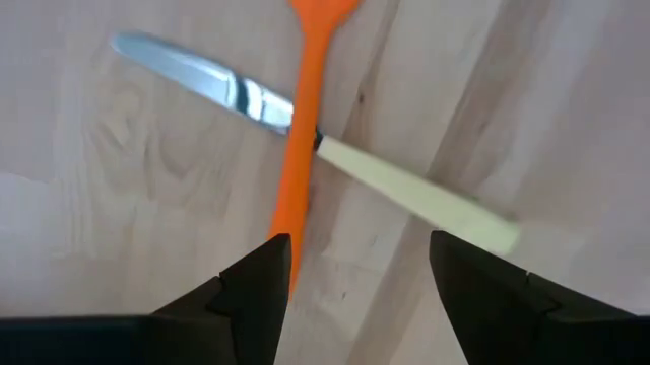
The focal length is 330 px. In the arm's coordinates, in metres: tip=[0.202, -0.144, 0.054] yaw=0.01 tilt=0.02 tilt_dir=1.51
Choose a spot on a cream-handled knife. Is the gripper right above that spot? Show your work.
Cream-handled knife: pixel (335, 163)
Going straight down, the gripper lands at: (347, 181)
Offset right in the picture ≈ -0.006 m
Offset up in the picture ≈ 0.010 m
Picture right, in the arm's axes = (cos(yaw), sin(yaw)) = (cos(0.01), sin(0.01)) = (1.000, 0.010)
Picture up, in the arm's axes = (-sin(yaw), cos(yaw)) = (-0.010, 1.000)
Move = offset right × picture right + offset up × picture up = -0.006 × (1.000, 0.010) + 0.010 × (-0.010, 1.000) = (-0.006, 0.010) m
Target = tip + move = (0.202, -0.144) + (-0.006, 0.010) = (0.196, -0.134) m
Distance to move = √((-0.006)² + 0.010²) = 0.012 m
Lined up (within 0.02 m)? 0.012 < 0.02, so yes
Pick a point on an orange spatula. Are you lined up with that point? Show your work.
Orange spatula: pixel (302, 133)
Going straight down, the gripper lands at: (347, 181)
Offset right in the picture ≈ -0.023 m
Offset up in the picture ≈ 0.025 m
Picture right, in the arm's axes = (cos(yaw), sin(yaw)) = (cos(0.01), sin(0.01)) = (1.000, 0.010)
Picture up, in the arm's axes = (-sin(yaw), cos(yaw)) = (-0.010, 1.000)
Move = offset right × picture right + offset up × picture up = -0.023 × (1.000, 0.010) + 0.025 × (-0.010, 1.000) = (-0.023, 0.025) m
Target = tip + move = (0.202, -0.144) + (-0.023, 0.025) = (0.179, -0.119) m
Distance to move = √((-0.023)² + 0.025²) = 0.034 m
Lined up (within 0.02 m)? 0.034 ≥ 0.02, so no
